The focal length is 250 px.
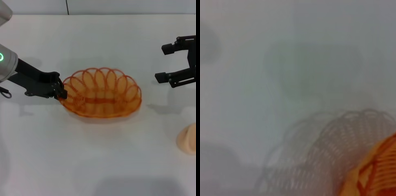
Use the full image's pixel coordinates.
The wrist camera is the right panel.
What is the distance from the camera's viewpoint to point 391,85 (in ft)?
1.008

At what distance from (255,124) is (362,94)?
132mm

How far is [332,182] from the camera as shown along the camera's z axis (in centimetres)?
23.3

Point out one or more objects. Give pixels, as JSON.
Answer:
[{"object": "basket", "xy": [392, 167]}]

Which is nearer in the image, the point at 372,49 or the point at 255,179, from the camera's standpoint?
the point at 255,179

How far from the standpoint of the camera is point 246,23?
201 mm

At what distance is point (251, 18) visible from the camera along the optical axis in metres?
0.204

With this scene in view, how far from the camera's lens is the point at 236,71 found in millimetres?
190

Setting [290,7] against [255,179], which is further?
[290,7]

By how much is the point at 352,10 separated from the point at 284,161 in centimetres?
18.2

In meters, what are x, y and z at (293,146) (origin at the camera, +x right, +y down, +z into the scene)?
(-0.004, 0.042, 0.213)

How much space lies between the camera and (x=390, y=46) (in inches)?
12.45

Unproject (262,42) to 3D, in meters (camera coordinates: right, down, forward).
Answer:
(-0.030, -0.047, 0.207)

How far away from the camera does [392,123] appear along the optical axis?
0.986 feet

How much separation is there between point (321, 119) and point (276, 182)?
71 millimetres

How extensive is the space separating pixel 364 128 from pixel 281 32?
0.442 ft

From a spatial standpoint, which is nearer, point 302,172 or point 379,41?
point 302,172

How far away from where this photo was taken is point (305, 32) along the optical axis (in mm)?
237
